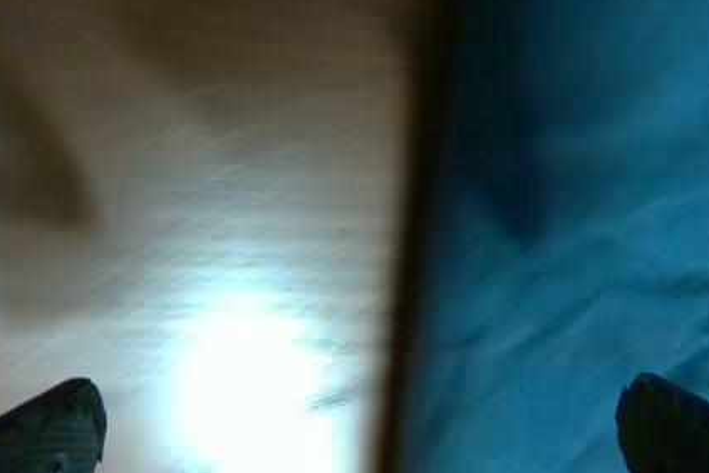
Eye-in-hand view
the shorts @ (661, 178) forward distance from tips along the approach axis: 3.4 inches
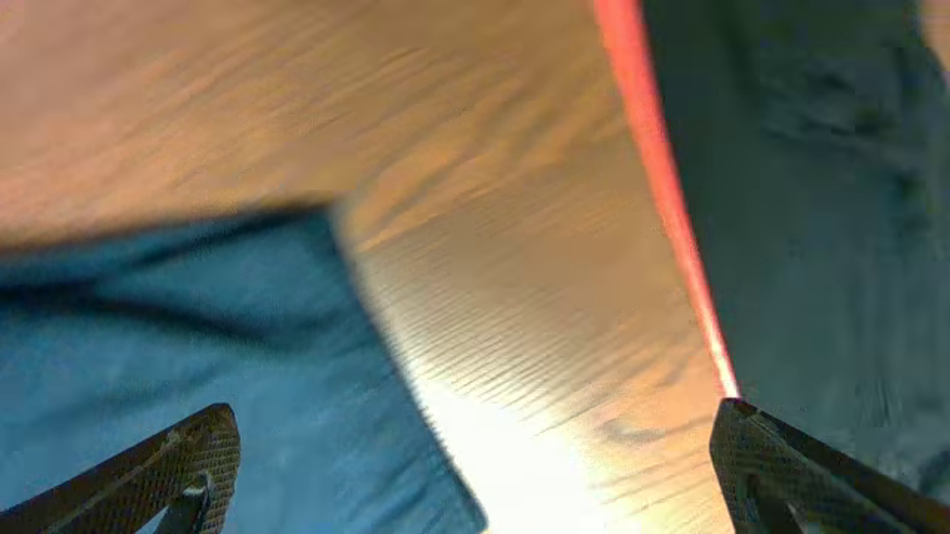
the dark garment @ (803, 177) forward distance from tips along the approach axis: 9.5 inches
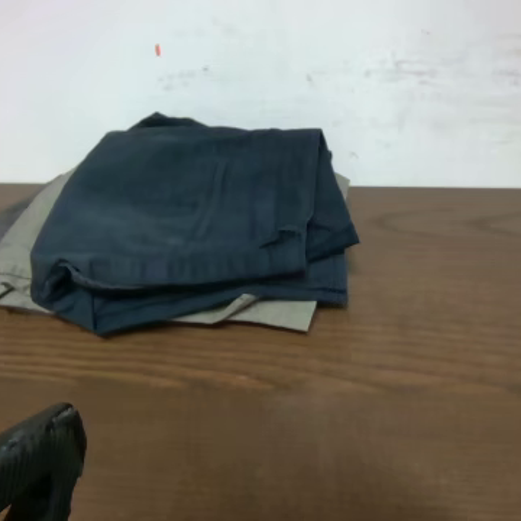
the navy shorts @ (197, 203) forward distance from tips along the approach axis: 12.6 inches
